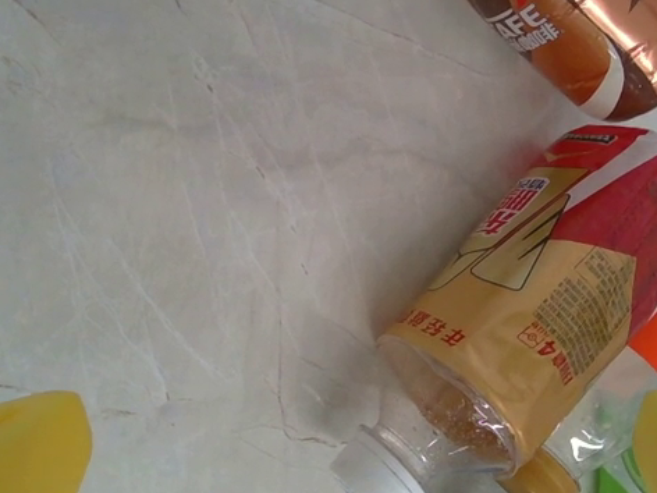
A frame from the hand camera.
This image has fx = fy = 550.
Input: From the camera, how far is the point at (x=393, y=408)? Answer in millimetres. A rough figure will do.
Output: about 193 millimetres
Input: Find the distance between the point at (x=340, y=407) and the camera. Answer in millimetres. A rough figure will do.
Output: about 215 millimetres
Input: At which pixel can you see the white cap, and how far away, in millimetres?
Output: (x=379, y=483), 172 millimetres
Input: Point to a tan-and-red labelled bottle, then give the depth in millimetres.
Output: (x=546, y=297), 181 millimetres
